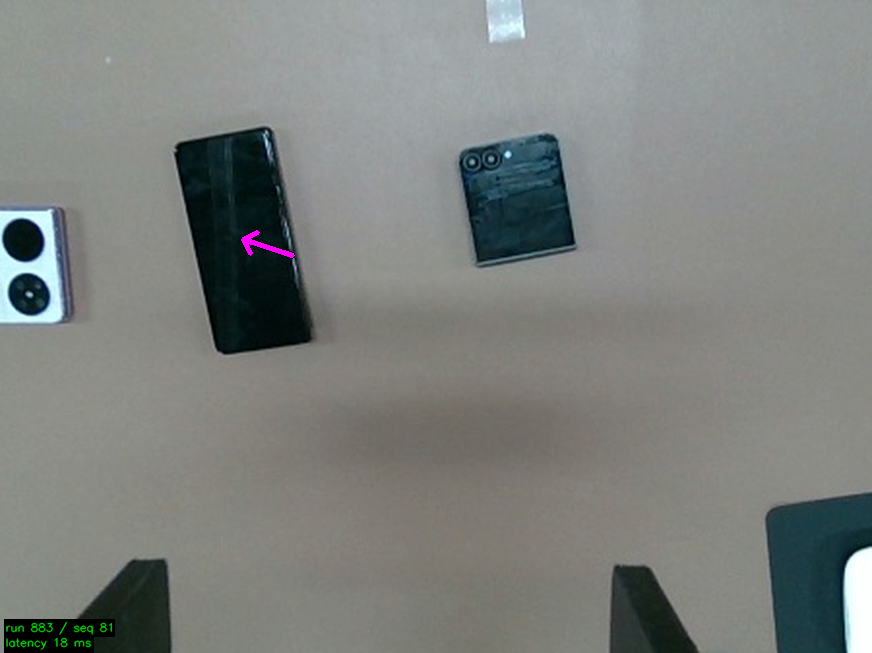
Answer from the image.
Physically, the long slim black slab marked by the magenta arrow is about 16 cm in length.
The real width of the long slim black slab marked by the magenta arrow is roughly 7 cm.
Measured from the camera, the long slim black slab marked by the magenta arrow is 54 cm away.
